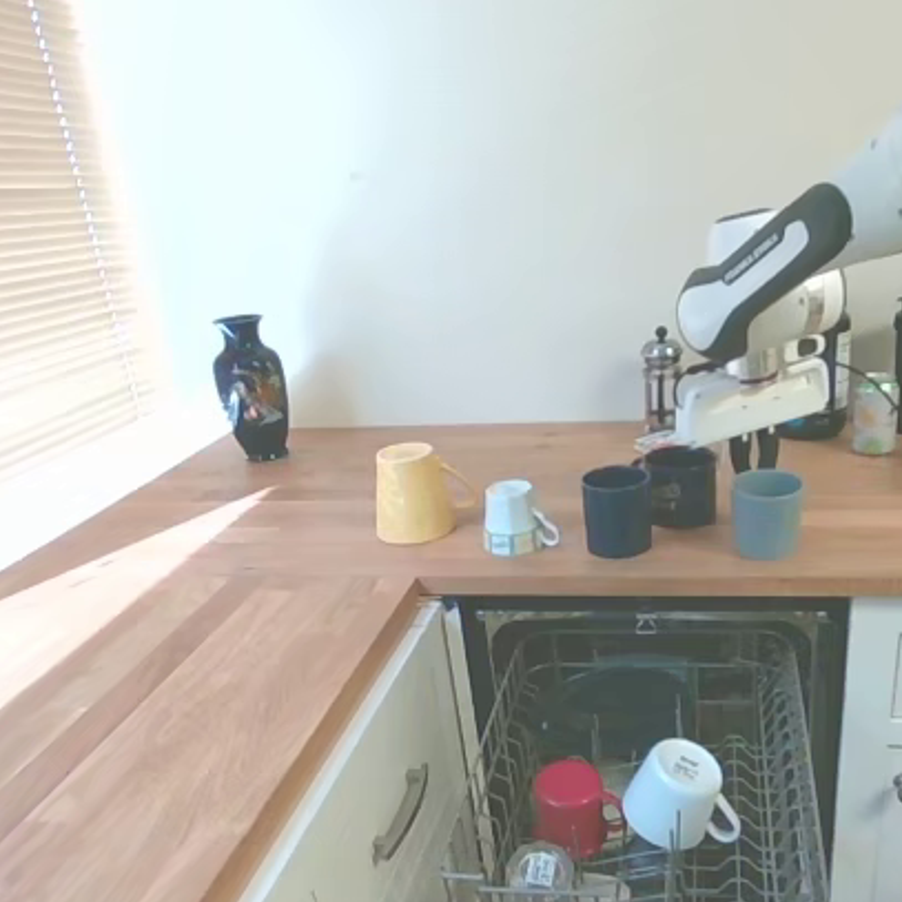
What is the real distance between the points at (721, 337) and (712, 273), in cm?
6.2
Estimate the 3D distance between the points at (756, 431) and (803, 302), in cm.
23.7
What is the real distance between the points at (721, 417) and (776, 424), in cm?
8.6
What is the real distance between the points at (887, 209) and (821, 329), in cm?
23.0
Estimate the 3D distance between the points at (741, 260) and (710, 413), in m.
0.252
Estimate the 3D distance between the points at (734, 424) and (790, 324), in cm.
18.5
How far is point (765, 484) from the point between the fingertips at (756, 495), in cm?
2.2
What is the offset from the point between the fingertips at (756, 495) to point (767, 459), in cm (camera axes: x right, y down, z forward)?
0.7, -4.3, -2.9
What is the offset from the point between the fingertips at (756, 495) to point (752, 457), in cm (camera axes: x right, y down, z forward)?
-1.4, -4.5, -3.9
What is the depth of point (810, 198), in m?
0.733
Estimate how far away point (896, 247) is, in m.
0.726
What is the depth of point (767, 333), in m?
0.889
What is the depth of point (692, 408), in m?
1.029
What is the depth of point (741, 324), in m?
0.849
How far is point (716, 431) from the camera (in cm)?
105.3
